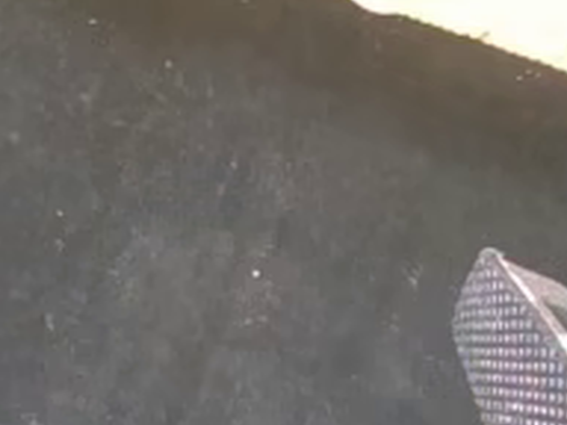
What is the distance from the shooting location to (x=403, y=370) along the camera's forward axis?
10.05 inches

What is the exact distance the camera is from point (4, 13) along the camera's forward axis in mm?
255

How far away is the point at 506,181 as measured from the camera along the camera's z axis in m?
0.261

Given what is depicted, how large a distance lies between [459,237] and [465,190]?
1.2 cm

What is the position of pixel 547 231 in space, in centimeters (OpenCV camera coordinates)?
(6.3, 0.6, 26.1)

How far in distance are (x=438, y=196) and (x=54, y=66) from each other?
10.4 cm

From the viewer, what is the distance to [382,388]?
255 mm

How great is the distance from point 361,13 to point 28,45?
86mm

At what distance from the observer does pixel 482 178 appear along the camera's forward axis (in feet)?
0.855

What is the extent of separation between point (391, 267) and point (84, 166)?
8.3cm

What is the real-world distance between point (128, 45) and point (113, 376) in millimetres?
87

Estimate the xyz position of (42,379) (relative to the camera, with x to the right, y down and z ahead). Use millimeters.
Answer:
(-63, 44, 248)

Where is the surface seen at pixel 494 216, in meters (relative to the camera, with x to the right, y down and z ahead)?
(0.050, 0.002, 0.260)

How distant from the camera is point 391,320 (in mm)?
256

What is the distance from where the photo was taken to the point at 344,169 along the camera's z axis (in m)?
0.258

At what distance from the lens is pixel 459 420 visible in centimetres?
25.5

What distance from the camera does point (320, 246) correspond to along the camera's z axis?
0.841 ft

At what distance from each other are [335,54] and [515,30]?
0.041 m
